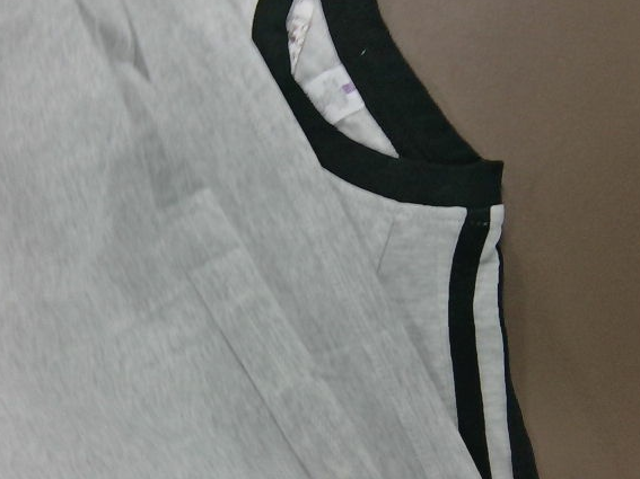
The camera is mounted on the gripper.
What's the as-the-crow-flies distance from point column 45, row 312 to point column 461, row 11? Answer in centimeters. The distance of point column 45, row 312 from point column 461, row 11 is about 26.3 centimeters.
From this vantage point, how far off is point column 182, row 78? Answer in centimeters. Measured from the camera, point column 182, row 78 is 27.8 centimeters away.
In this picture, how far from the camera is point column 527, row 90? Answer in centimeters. Seen from the camera, point column 527, row 90 lies at a depth of 24.2 centimeters.
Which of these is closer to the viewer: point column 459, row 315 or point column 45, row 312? Comparing how far point column 459, row 315 and point column 45, row 312 are from the camera, the nearer is point column 459, row 315.
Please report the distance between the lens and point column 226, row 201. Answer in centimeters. From the viewpoint of this photo, point column 226, row 201 is 26.5 centimeters away.
